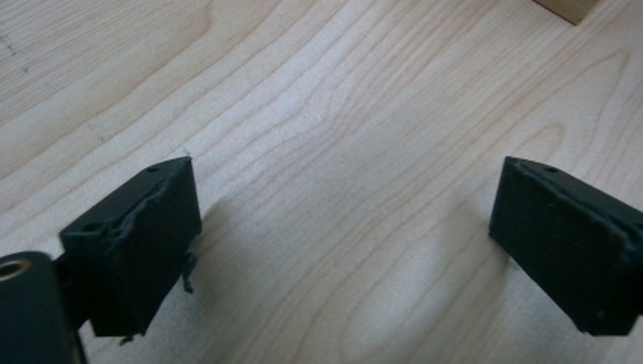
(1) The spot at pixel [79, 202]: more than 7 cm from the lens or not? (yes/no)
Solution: yes
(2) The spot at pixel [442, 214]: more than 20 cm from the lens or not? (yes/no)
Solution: no
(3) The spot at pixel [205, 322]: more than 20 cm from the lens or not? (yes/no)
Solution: no
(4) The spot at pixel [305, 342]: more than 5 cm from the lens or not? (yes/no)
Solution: yes
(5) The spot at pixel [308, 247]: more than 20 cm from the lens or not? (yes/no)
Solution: no
